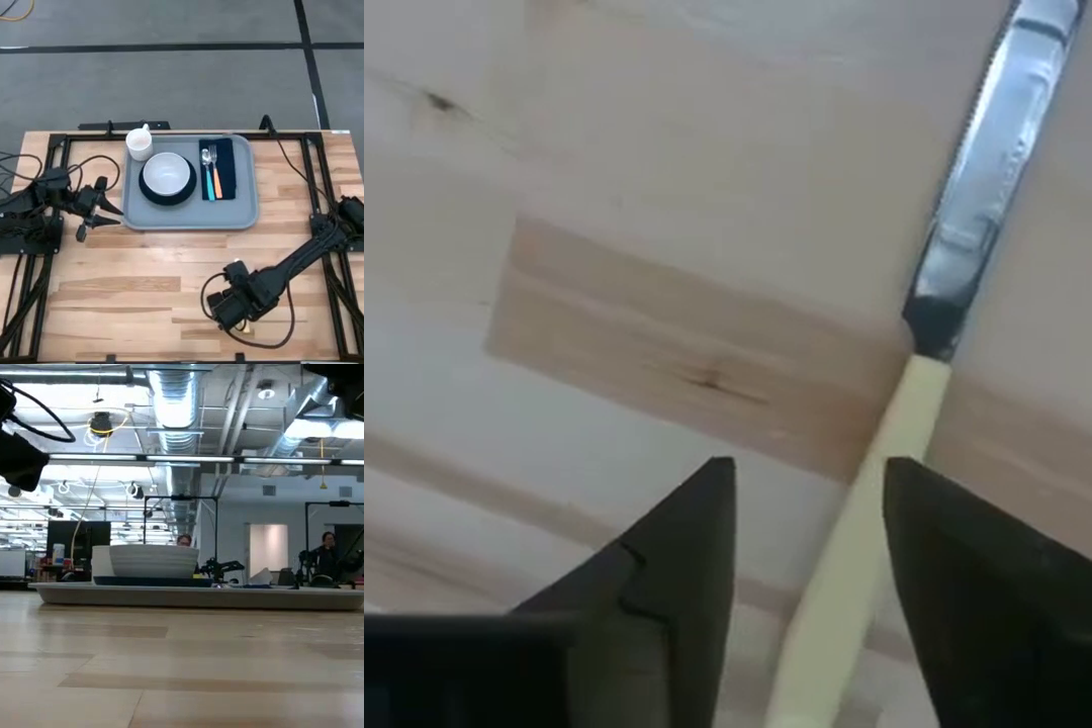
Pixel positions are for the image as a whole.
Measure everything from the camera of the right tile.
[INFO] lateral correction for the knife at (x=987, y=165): Right
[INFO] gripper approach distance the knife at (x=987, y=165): 2 in
